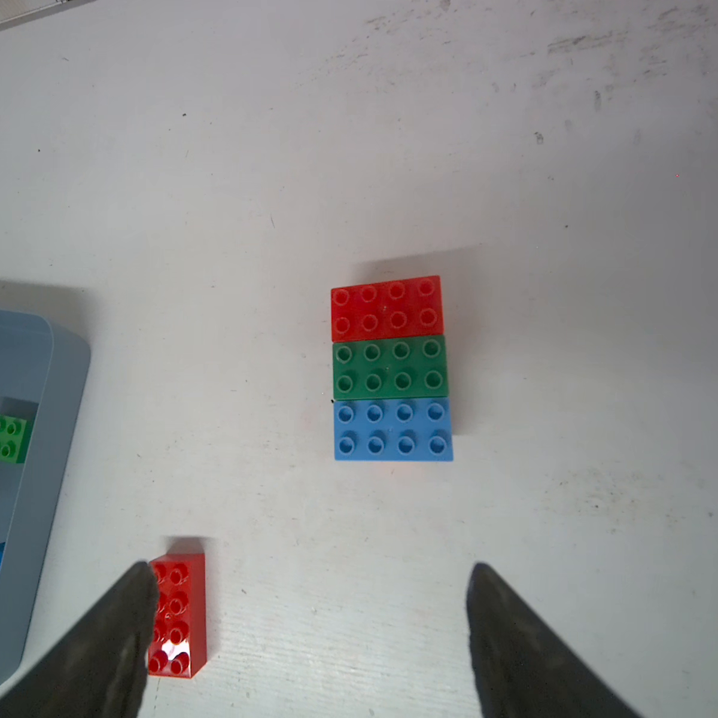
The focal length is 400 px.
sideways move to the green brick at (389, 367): 4.8 centimetres right.
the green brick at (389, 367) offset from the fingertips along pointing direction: 13.8 centimetres.
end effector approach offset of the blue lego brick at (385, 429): 11.9 centimetres.
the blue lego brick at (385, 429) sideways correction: 4.5 centimetres right.
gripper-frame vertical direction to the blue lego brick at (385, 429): Down.
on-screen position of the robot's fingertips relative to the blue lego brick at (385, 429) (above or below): Below.
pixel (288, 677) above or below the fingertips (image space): Below.
